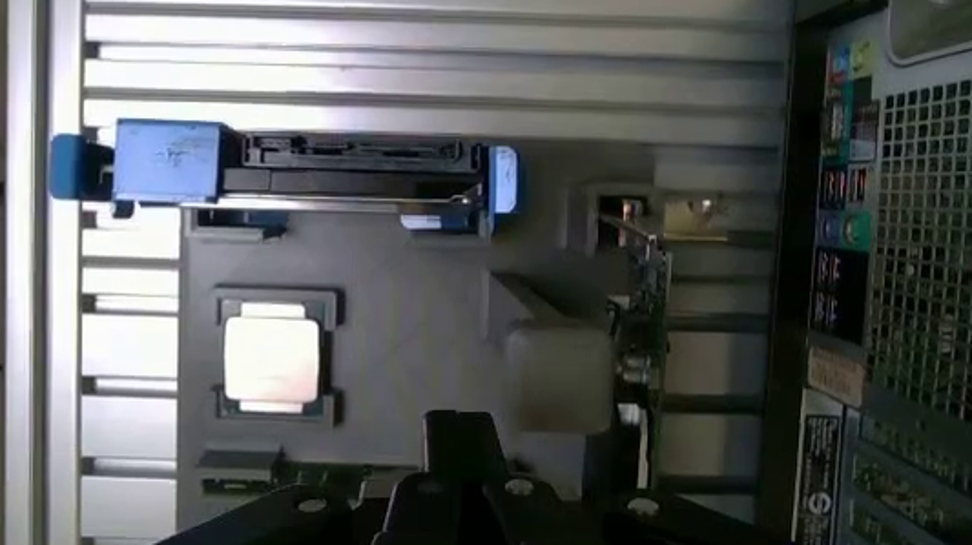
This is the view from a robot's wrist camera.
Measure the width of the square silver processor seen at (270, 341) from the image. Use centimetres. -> 4.2 centimetres.
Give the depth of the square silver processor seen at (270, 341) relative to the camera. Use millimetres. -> 319 millimetres.
